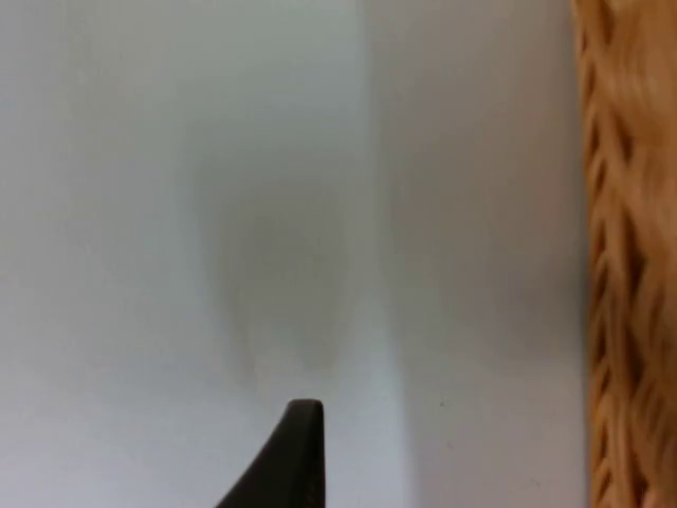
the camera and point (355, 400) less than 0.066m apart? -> no
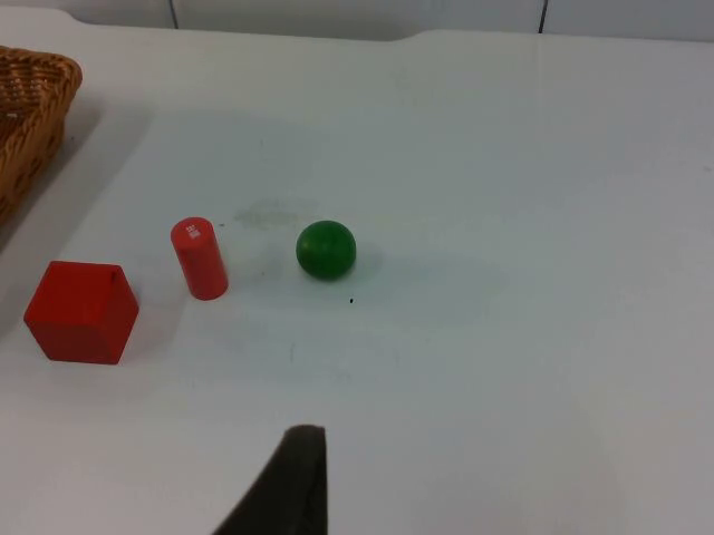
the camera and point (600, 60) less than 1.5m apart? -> yes
